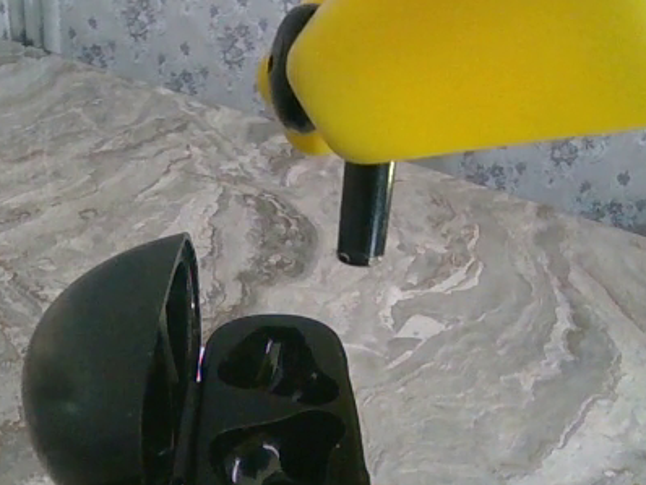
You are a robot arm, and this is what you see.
Distance of the spot at (49, 38) relative to the black charging case at (278, 463)? Give it in m. No need to be exact.
The distance is about 0.77 m.
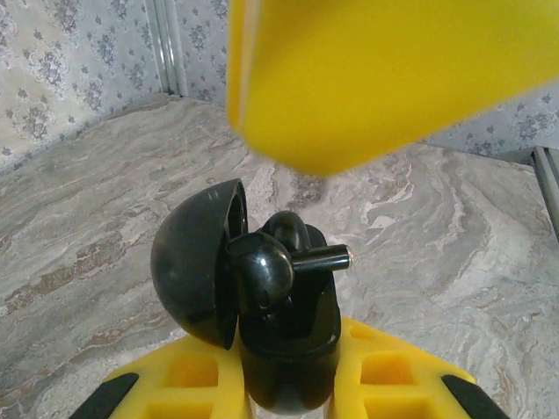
Distance of the open case at (193, 263) relative to the spot at (131, 254)? Give it in m. No need to be exact.
The distance is about 0.34 m.
